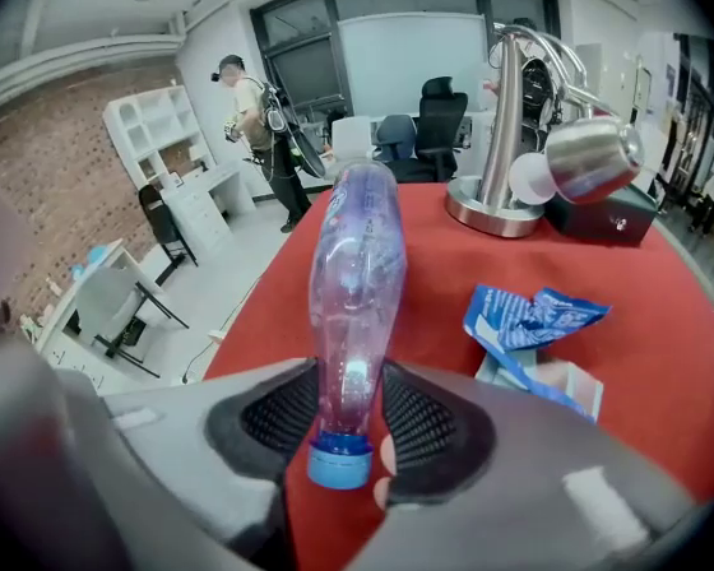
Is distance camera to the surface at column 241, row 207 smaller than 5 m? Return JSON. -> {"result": true}
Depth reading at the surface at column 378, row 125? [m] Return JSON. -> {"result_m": 1.86}
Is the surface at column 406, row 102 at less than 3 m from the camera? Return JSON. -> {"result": true}
